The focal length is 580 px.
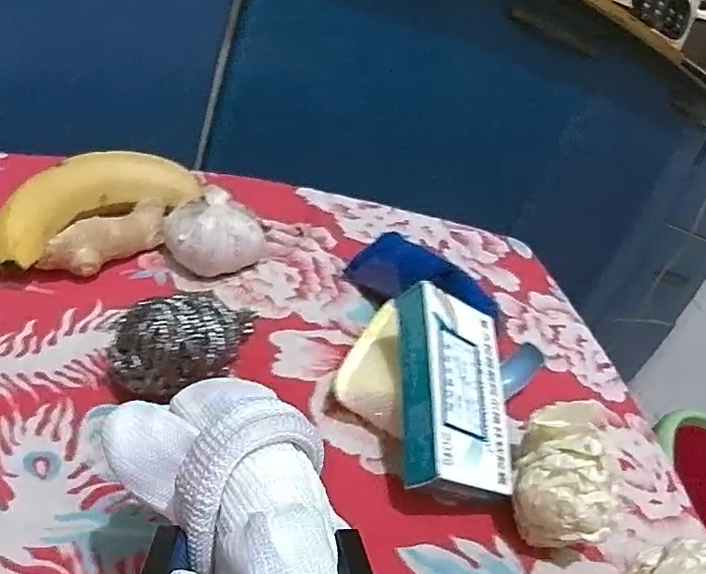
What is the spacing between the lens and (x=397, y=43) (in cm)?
57.6

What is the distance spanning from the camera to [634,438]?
33.4 centimetres

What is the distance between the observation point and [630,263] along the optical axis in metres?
1.039

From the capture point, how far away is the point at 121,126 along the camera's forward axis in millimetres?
507

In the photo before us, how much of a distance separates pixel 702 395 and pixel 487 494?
1344mm

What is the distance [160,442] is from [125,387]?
0.389 ft

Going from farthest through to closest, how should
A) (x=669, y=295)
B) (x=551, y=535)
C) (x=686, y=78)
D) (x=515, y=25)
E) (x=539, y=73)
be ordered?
(x=669, y=295) > (x=686, y=78) > (x=539, y=73) > (x=515, y=25) > (x=551, y=535)

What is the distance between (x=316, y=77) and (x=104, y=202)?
31.9 cm

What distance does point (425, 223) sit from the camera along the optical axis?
0.472 metres

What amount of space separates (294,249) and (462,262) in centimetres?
14.2

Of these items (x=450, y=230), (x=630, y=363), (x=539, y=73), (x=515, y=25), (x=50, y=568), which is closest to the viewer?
(x=50, y=568)

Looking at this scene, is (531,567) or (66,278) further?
(66,278)

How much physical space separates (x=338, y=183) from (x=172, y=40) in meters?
0.254

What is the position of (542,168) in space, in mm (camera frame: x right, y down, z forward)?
(269, -174, 779)

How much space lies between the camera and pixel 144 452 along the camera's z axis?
0.117m

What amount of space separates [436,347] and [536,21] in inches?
21.23

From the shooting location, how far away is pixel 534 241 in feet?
2.860

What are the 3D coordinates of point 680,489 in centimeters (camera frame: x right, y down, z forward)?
(21.4, 11.5, 31.1)

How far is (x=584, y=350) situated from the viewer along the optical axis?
15.70 inches

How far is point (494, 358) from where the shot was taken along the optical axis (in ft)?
0.881

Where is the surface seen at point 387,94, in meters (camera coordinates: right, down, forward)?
(0.042, -0.212, 0.610)

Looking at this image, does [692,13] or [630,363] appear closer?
[692,13]

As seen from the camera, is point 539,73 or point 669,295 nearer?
point 539,73
